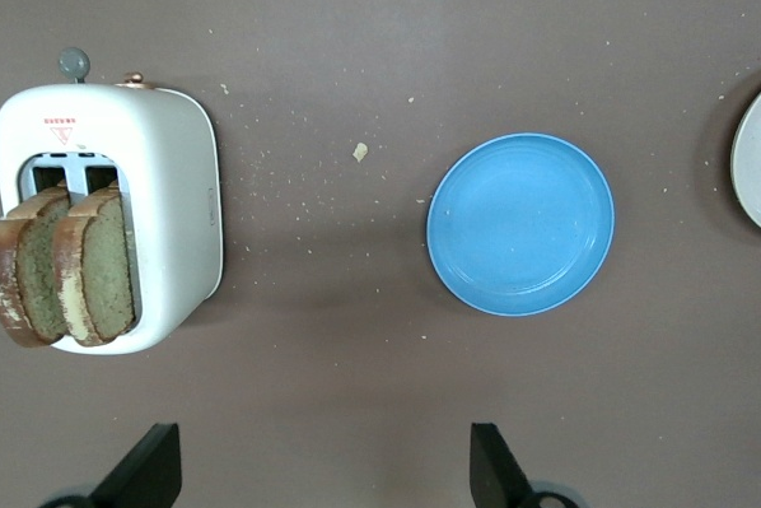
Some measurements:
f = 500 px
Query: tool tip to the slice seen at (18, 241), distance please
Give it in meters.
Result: 0.281
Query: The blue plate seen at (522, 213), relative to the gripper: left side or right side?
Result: right
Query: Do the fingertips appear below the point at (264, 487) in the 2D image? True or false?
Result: False
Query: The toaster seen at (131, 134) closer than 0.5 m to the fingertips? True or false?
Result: True
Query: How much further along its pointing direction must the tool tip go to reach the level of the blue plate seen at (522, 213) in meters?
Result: 0.380
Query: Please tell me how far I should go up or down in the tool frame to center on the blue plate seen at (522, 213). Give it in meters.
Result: 0.066 up
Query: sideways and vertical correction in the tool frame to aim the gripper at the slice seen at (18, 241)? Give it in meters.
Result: 0.218 left, 0.052 up
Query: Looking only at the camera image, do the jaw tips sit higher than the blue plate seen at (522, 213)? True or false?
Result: False
